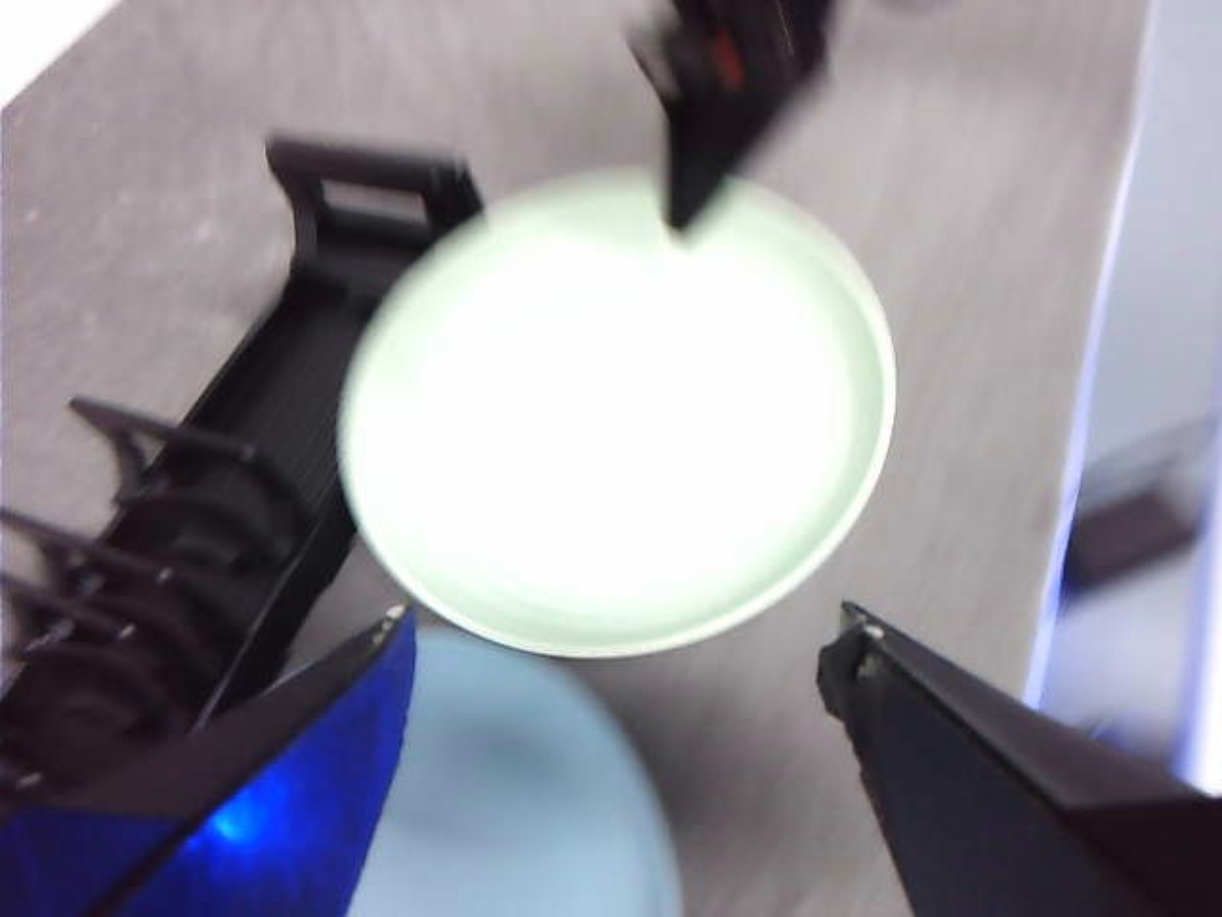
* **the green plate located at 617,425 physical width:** 19.0 cm
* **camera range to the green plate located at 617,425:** 32.4 cm
